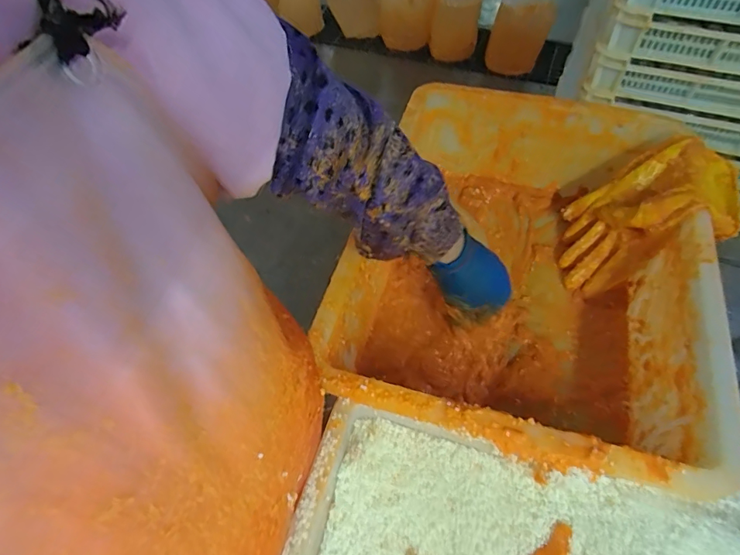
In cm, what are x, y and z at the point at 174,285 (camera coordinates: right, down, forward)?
(-9.8, 0.4, 22.6)

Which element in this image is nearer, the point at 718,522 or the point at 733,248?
the point at 718,522

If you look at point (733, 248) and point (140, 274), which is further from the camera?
point (733, 248)

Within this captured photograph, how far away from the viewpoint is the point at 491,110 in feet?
2.454

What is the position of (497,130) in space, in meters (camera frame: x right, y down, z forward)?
(0.217, -0.248, 0.761)

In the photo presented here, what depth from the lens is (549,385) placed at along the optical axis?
0.557 m

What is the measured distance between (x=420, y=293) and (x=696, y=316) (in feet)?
1.049

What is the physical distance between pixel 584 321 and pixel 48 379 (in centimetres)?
63.1

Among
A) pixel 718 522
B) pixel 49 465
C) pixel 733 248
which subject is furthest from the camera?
pixel 733 248

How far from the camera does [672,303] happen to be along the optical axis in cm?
52.3

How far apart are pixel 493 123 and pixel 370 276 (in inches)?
15.35

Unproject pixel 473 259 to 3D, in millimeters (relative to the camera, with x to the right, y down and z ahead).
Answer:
(113, -19, 483)

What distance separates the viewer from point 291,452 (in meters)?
0.310

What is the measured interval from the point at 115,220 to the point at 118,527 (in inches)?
5.13

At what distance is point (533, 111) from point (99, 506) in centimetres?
75.8

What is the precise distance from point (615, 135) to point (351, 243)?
1.620ft

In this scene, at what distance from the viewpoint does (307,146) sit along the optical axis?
1.290 feet

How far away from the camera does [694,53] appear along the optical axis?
0.724m

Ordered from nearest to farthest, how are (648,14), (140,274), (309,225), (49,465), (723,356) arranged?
(49,465), (140,274), (723,356), (648,14), (309,225)

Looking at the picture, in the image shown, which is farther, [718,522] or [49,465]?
[718,522]

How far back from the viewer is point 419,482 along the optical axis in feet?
1.403

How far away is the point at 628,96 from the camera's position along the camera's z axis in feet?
2.600

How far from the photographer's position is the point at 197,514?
0.722 feet
